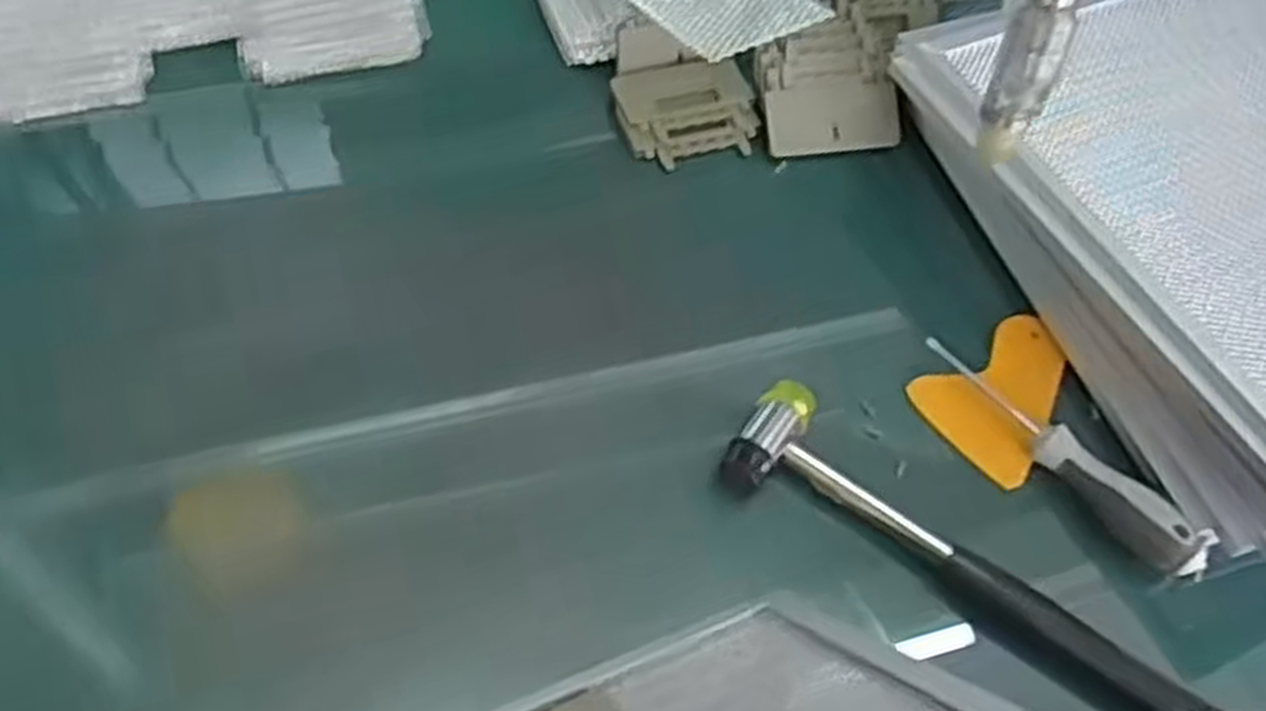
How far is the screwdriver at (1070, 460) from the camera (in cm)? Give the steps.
Edge pixels: (925, 341), (1212, 548)
Real span across the view ≈ 18.3 cm
Span in the image = sqrt((1212 - 925)^2 + (548 - 341)^2) = 354 px
Focal length ≈ 1050 px
Depth = focal length * real span / span in the image = 1050 * 18.3 / 354 = 54.3 cm
